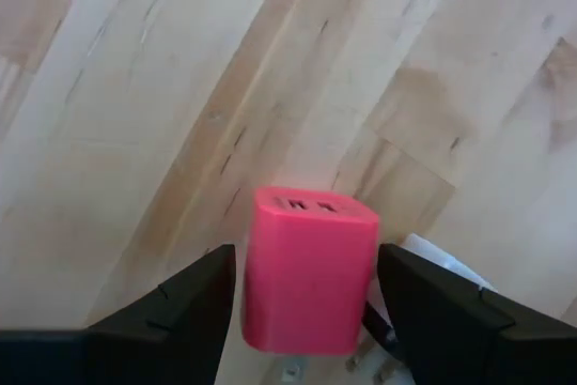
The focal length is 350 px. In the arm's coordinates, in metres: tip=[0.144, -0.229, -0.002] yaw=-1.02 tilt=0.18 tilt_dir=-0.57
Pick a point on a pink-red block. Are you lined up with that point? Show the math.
Pink-red block: pixel (309, 266)
Going straight down, the gripper lands at: (310, 256)
Gap right in the image ≈ -0.006 m
Gap up in the image ≈ 0.007 m, after correcting for the viewing angle (in raw pixels, the point is below the landing spot)
Image right, in the arm's axes = (cos(yaw), sin(yaw)) = (cos(-1.02), sin(-1.02)) = (0.523, -0.852)
Image up, in the arm's axes = (-sin(yaw), cos(yaw)) = (0.852, 0.523)
Move = gap right * image right + gap up * image up = -0.006 * (0.523, -0.852) + 0.007 * (0.852, 0.523) = (0.003, 0.009) m
New position = tip + move = (0.144, -0.229) + (0.003, 0.009) = (0.147, -0.220) m
Distance to move = sqrt(0.003^2 + 0.009^2) = 0.009 m
Lined up (within 0.02 m)? 0.009 < 0.02, so yes
